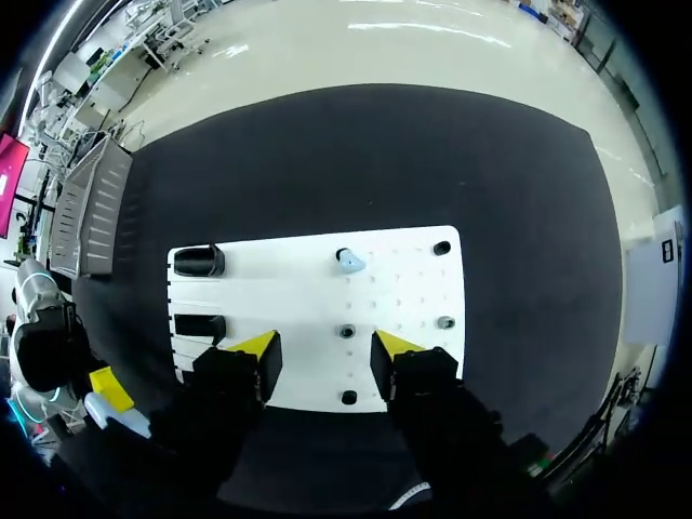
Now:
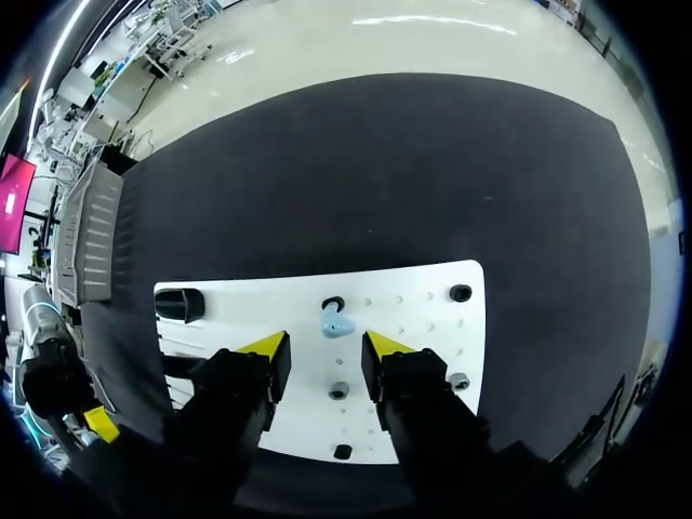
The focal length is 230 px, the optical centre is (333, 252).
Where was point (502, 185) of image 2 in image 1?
[474, 173]
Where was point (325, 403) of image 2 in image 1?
[333, 346]
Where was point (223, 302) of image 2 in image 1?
[241, 260]
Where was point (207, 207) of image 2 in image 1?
[227, 181]
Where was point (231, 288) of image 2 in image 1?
[251, 247]
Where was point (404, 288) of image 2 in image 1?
[397, 243]
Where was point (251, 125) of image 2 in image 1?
[270, 116]
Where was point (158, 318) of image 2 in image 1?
[170, 282]
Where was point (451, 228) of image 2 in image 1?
[433, 202]
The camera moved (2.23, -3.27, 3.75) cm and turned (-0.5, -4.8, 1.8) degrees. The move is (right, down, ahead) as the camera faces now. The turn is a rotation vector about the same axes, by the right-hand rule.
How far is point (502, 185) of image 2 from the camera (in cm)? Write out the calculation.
Same point in image 1: (474, 173)
Lens distortion: too large to triangulate
Estimated depth ≈ 13.0 cm
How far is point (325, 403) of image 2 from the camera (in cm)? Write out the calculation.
Same point in image 1: (333, 346)
Lens distortion: too large to triangulate
Estimated depth ≈ 13.7 cm
